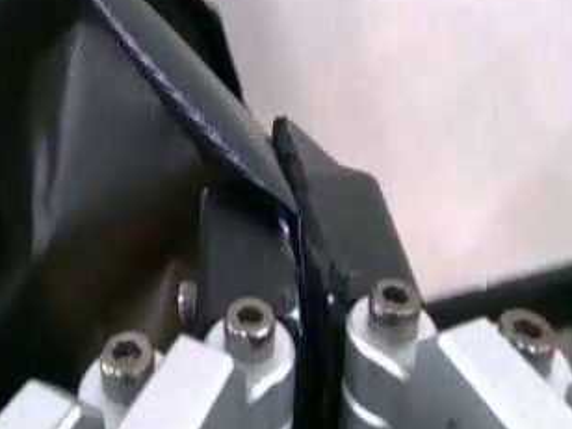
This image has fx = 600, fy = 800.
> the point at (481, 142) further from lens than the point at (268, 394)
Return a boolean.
True
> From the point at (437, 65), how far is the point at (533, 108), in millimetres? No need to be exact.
~69 mm
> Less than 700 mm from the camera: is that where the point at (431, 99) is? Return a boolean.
True
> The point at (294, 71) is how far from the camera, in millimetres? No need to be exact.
~399 mm
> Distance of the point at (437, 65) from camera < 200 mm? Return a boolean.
False
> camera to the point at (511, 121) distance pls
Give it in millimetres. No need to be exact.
~418 mm
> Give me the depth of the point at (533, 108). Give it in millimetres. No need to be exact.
~413 mm
